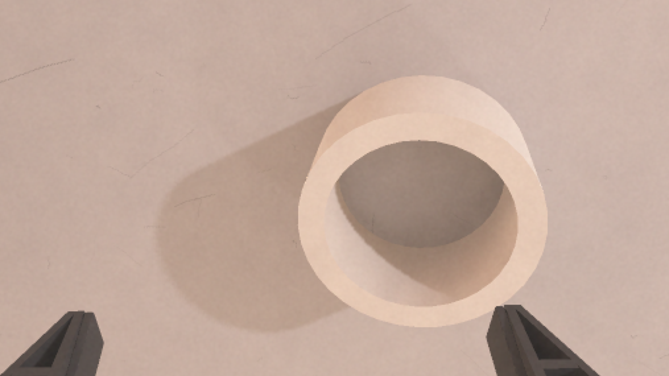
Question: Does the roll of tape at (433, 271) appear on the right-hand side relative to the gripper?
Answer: yes

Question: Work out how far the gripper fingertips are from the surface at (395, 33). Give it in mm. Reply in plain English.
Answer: Straight-line range from the fingertips to the surface at (395, 33): 171 millimeters.

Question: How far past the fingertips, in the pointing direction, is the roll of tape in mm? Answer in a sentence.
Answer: The approach-axis offset between the TCP and the roll of tape is 115 millimeters.

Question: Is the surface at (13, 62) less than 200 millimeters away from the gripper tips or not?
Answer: no

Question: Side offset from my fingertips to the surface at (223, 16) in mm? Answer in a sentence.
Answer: The lateral offset of the surface at (223, 16) from the gripper fingertips is 29 millimeters to the left.

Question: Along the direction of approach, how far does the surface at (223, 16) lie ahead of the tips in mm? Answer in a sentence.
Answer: Ignoring sideways offset, the surface at (223, 16) is ahead of the fingertips along the gripper's pointing direction by 180 millimeters.

